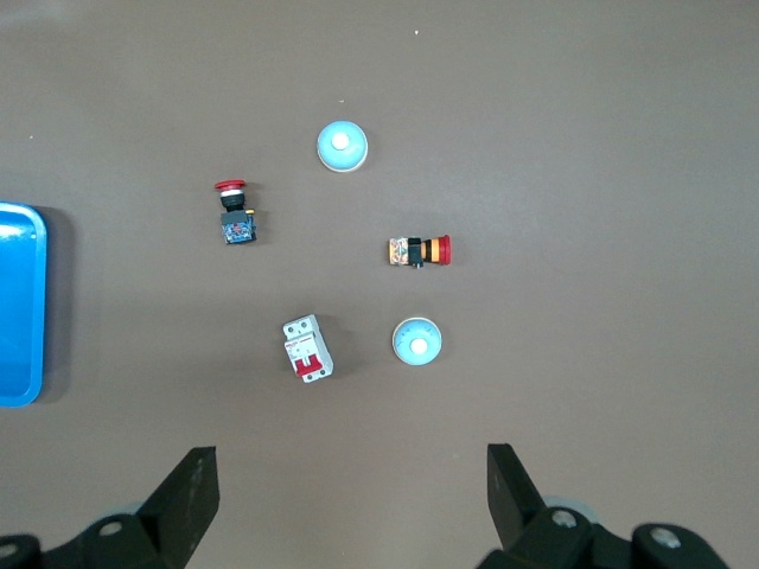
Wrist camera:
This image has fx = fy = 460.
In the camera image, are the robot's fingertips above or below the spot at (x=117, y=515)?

above

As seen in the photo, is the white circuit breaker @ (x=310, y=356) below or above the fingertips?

above

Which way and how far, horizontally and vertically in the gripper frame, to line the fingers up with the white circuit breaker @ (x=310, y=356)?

71 mm to the left, 68 mm down

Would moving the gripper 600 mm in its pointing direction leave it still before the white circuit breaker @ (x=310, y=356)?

no

